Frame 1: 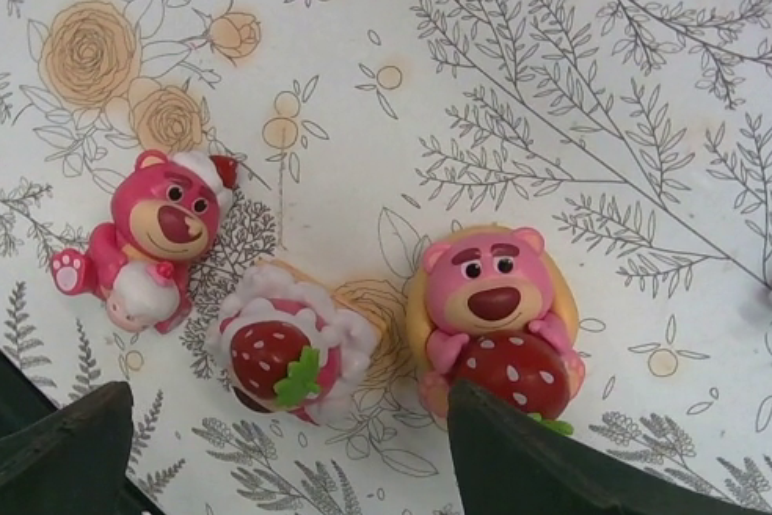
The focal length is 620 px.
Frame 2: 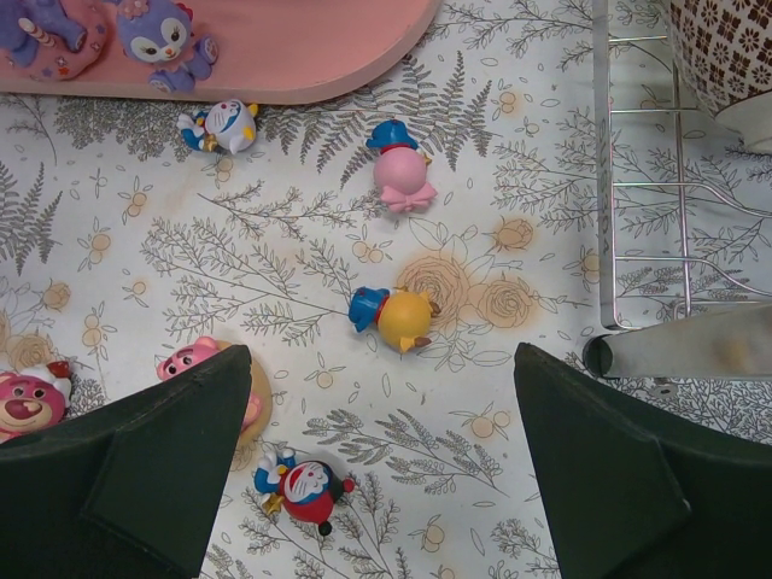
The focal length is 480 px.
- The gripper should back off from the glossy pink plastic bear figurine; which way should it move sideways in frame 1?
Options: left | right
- right
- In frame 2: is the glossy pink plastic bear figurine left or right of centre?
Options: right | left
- left
